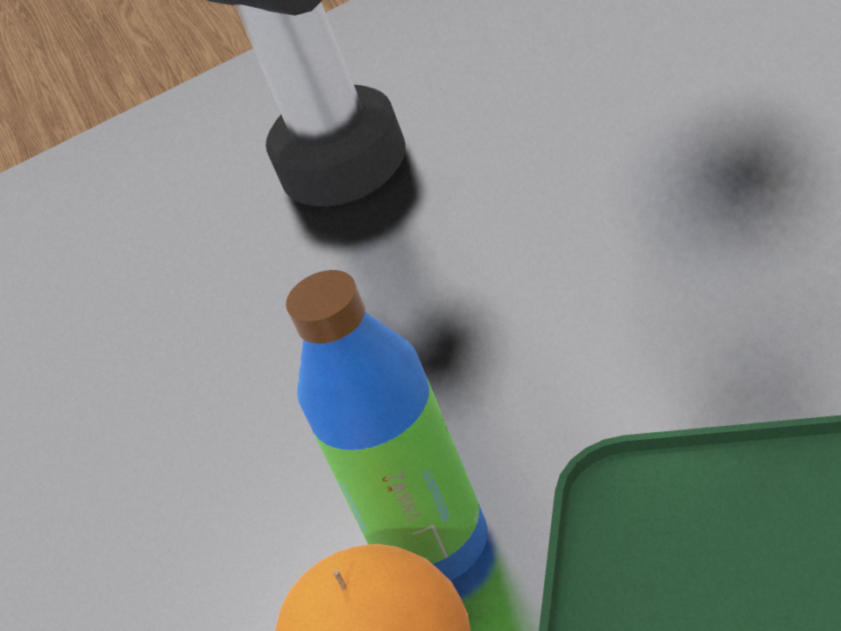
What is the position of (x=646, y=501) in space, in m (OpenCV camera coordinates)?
(0.102, 0.084, 0.798)

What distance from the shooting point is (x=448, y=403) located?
88.6cm

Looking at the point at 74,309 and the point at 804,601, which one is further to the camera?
the point at 74,309

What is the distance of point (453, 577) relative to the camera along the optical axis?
802 mm

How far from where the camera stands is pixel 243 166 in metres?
1.091

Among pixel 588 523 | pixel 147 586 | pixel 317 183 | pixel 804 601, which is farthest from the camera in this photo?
pixel 317 183

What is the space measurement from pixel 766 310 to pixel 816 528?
0.470 feet

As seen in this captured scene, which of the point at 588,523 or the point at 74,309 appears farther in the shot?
the point at 74,309

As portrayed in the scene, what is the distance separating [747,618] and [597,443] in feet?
0.398

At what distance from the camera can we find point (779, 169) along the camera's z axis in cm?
94.2

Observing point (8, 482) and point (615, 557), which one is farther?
point (8, 482)

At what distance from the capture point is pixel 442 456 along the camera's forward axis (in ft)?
2.517

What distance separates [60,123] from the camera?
2910mm

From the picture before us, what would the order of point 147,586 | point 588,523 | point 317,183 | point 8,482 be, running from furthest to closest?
1. point 317,183
2. point 8,482
3. point 147,586
4. point 588,523

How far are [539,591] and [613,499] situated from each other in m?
0.056

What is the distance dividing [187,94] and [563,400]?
0.424 metres

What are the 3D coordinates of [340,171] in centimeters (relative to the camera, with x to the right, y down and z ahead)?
(-4.6, -8.2, 101.3)

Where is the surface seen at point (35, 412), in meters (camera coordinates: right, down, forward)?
(-0.212, 0.053, 0.977)

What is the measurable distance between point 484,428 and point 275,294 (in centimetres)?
18.0

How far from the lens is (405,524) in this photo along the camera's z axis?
30.48 inches

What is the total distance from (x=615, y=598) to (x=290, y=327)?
10.99 inches

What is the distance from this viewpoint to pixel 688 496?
0.793 m

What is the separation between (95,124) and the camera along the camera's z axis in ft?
9.437
